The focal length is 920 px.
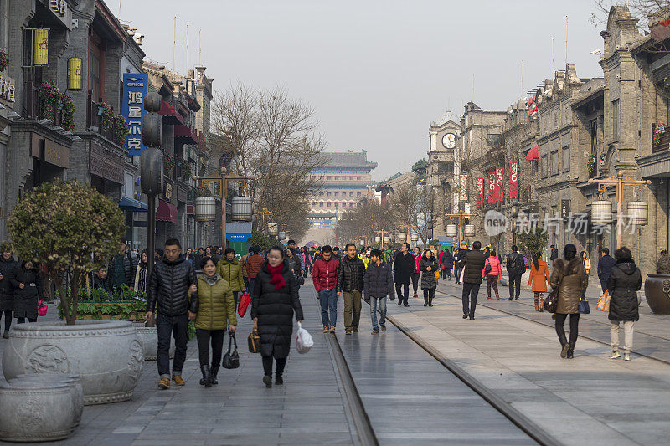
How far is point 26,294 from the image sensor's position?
53.6 ft

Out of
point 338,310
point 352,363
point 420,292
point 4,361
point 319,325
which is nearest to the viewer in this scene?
point 4,361

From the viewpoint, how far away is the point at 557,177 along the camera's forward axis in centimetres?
6034

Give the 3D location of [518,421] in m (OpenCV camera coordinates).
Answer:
(1.74, 1.88, 8.70)

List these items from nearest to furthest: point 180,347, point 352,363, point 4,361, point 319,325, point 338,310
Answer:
point 4,361
point 180,347
point 352,363
point 319,325
point 338,310

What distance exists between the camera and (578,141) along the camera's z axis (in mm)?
56031

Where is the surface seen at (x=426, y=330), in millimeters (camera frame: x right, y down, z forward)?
(1949, 2278, 19531)

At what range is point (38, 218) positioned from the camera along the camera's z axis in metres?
9.94

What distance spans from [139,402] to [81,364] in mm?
869

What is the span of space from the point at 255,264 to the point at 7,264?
10190 mm

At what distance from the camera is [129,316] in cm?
1424

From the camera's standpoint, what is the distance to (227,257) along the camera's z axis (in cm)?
1900

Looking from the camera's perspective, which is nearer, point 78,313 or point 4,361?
point 4,361

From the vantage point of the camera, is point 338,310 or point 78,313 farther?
point 338,310

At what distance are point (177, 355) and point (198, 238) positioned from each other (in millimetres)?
54270

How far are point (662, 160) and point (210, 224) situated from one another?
137ft

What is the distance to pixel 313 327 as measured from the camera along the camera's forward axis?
20125mm

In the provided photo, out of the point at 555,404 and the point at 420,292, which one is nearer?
the point at 555,404

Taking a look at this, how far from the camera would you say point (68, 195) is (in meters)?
10.1

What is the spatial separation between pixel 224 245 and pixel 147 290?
559 inches

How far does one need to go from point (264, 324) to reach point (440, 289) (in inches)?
1161

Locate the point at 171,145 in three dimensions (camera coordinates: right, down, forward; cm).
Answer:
(-943, -448, 5291)

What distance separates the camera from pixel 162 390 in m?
10.9
